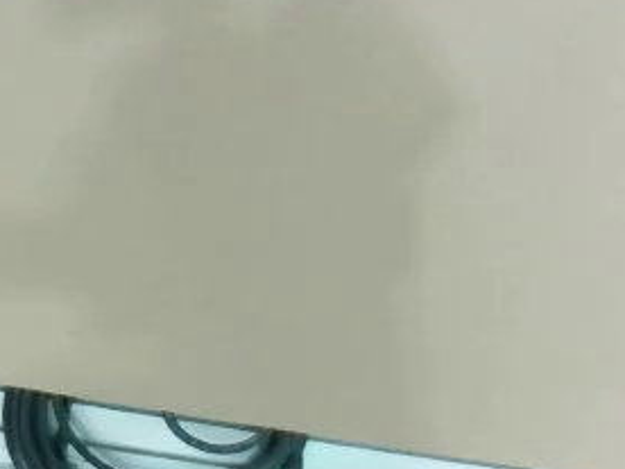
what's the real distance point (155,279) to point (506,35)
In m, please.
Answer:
About 0.154 m apart.
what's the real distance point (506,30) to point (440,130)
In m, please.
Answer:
About 0.043 m apart.
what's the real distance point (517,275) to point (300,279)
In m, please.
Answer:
About 0.084 m apart.
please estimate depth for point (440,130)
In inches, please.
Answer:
Estimated at 11.4 in.
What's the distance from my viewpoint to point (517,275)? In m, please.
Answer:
The camera is 0.313 m from point (517,275).
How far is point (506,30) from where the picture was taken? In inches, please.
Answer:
11.0 in or so.
